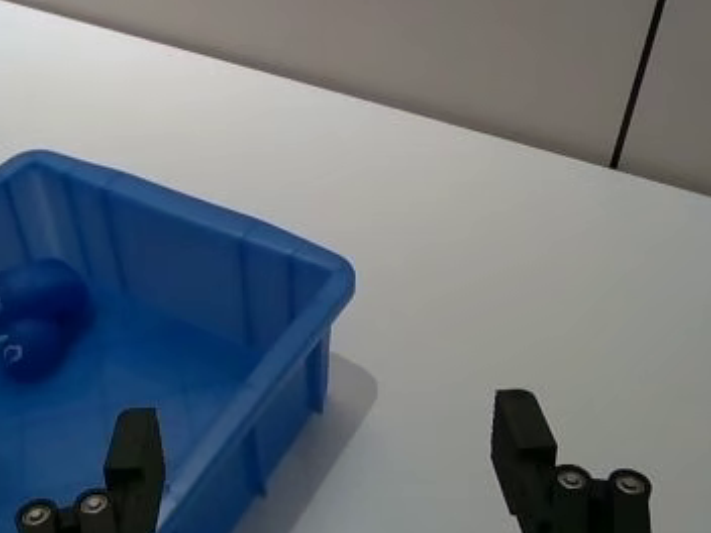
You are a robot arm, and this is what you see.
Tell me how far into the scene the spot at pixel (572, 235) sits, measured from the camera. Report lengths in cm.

I'd estimate 44.9 centimetres.

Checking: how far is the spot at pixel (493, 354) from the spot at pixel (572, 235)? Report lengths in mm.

roughly 104 millimetres

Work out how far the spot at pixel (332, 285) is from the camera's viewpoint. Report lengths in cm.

Approximately 30.7 centimetres.

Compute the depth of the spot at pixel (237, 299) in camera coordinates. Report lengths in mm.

About 354 millimetres.

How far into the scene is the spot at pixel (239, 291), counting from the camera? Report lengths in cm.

The depth is 35.0 centimetres.

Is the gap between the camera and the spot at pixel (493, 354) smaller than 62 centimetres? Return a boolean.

True

